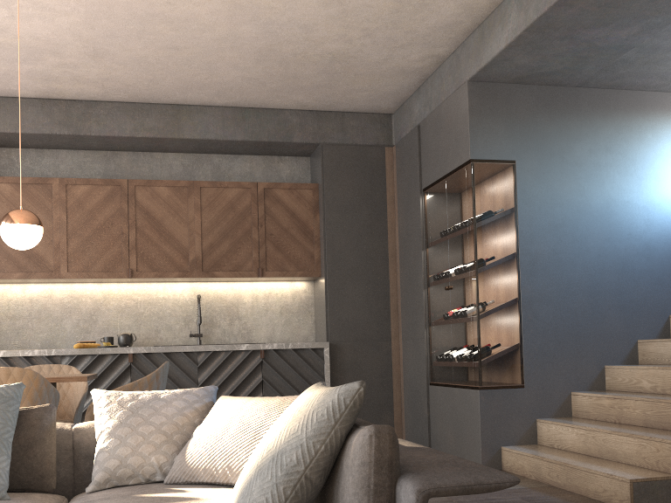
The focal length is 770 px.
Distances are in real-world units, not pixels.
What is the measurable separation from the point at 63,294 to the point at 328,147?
272 cm

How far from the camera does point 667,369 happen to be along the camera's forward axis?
4.88 metres

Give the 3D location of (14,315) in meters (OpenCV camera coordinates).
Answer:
(-2.82, 0.57, 6.76)

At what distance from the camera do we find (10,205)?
6.55 metres

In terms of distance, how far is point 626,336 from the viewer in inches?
222

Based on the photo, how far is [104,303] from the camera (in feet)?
22.8

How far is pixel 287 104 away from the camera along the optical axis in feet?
22.8

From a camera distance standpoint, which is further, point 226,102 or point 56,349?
point 226,102

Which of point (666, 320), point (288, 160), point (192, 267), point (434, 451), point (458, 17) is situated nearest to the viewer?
point (434, 451)

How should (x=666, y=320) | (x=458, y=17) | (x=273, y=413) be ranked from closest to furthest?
1. (x=273, y=413)
2. (x=458, y=17)
3. (x=666, y=320)

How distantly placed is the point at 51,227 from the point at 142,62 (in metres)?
1.70

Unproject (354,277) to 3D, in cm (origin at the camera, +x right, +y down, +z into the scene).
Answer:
(17, 24, 698)

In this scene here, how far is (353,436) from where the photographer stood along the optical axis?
1.79 metres

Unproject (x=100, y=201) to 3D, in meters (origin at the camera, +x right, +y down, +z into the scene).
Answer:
(-2.02, -0.43, 6.73)

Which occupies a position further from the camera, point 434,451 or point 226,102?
point 226,102

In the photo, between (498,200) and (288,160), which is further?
(288,160)

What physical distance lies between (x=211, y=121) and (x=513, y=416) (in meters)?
3.62

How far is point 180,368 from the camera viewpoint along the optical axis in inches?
254

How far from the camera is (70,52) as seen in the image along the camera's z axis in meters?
5.68

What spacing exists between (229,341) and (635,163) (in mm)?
3791

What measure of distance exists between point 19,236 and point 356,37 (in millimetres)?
2651

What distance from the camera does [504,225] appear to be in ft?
18.1

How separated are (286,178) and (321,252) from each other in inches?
34.8
